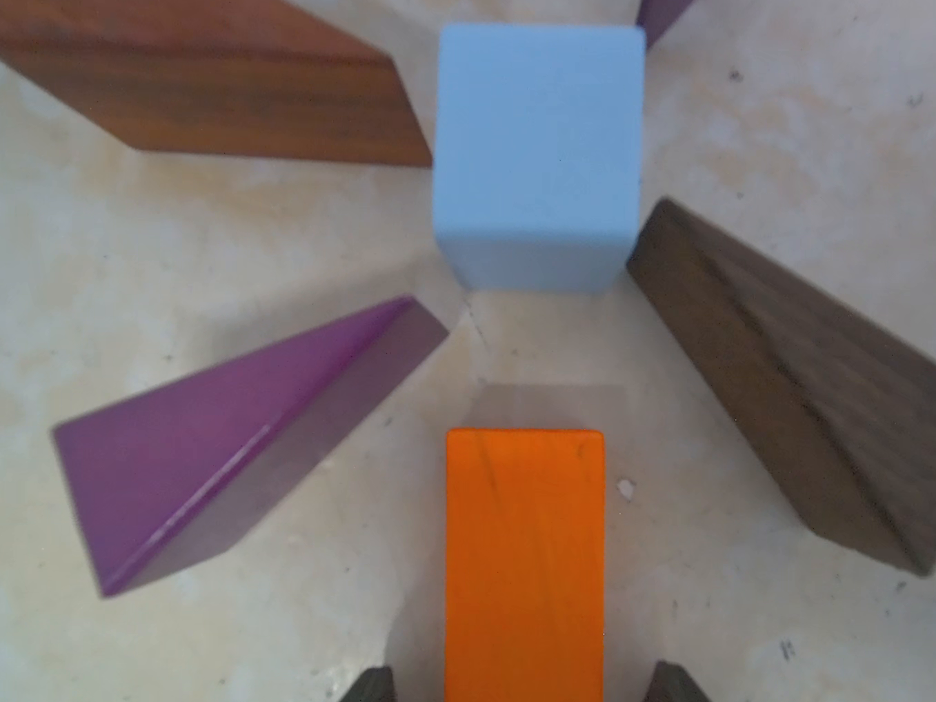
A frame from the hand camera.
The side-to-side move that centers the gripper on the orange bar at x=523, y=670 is 0.1 centimetres left.
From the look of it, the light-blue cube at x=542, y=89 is 7.1 centimetres from the camera.
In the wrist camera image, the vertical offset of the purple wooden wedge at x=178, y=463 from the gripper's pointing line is 4.9 centimetres up.
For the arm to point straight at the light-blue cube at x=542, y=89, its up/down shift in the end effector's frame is 9.7 centimetres up.
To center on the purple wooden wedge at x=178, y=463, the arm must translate left.
